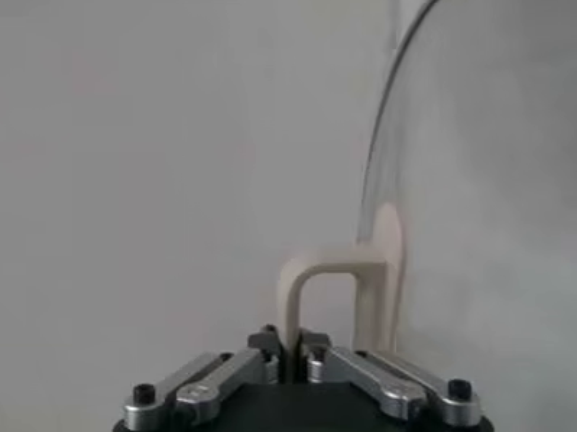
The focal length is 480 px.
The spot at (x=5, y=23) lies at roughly 46.6 centimeters from the camera.
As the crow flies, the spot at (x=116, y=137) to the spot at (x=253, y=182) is 15.5 centimeters.
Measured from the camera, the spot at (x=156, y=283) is 53.6 centimeters away.
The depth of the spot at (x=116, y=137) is 50.0 centimeters.
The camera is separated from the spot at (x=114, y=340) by 54.3 centimeters.
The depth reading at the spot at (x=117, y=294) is 53.3 centimeters.
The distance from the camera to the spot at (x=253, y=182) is 52.6 centimeters.
